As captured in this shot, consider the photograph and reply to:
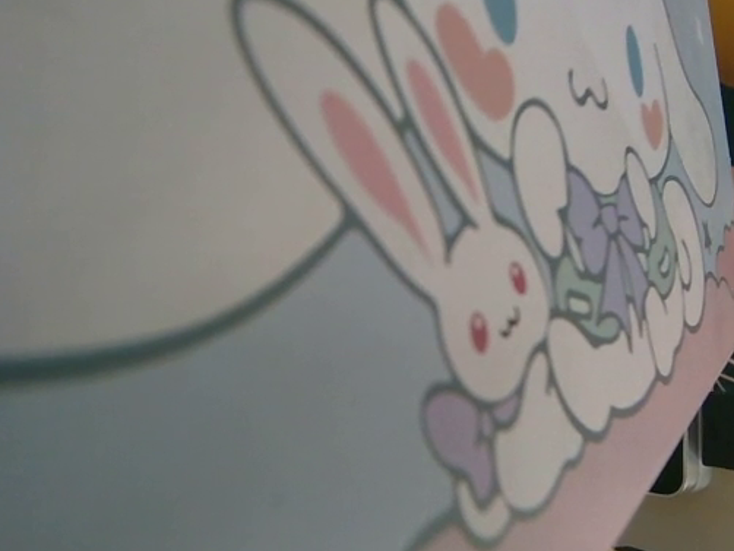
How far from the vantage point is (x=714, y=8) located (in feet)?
1.825

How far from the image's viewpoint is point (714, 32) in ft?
1.834

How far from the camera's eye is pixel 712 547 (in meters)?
0.160

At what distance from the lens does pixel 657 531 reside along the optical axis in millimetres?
168

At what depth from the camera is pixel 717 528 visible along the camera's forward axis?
161 mm

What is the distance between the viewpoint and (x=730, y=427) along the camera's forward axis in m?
0.163

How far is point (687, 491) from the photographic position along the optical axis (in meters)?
0.164

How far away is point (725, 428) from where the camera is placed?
163 mm
